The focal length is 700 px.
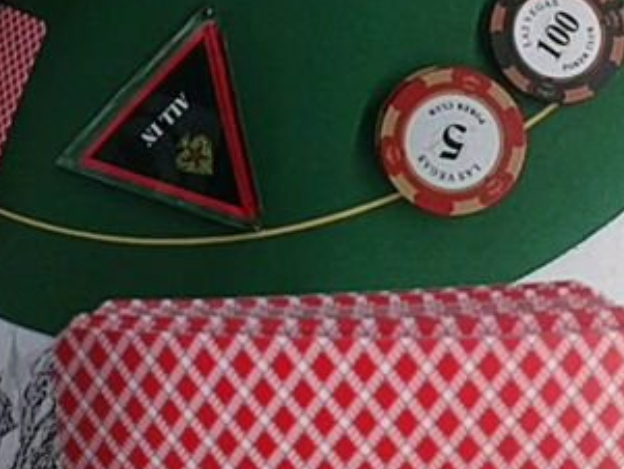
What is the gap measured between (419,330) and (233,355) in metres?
0.02

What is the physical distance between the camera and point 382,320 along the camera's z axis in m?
0.07

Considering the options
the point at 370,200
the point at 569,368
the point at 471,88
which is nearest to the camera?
the point at 569,368

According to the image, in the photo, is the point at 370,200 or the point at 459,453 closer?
the point at 459,453

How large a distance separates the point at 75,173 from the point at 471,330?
0.18 m

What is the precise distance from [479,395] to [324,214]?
0.481ft

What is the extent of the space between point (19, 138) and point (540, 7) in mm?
172

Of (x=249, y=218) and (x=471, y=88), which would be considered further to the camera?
(x=249, y=218)

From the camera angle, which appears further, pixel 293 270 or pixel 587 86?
pixel 293 270

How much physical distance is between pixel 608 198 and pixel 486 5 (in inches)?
2.65

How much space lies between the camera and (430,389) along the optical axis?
0.204 ft

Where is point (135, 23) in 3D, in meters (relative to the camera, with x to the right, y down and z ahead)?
(-0.057, -0.066, 0.211)

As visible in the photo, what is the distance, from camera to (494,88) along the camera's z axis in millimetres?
182

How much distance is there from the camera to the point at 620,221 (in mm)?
194

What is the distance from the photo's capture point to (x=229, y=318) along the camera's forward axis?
0.07 meters

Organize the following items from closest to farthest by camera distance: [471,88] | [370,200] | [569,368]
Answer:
[569,368] < [471,88] < [370,200]

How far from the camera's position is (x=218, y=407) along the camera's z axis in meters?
0.07

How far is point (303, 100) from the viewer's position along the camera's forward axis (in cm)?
20.4

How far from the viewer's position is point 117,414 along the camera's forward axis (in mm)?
67

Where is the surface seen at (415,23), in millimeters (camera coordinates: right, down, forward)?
(30, -61, 197)

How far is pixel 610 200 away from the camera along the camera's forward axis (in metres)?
0.19

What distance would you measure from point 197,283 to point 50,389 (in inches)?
2.78

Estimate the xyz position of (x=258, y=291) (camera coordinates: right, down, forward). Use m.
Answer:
(-0.016, 0.017, 0.212)
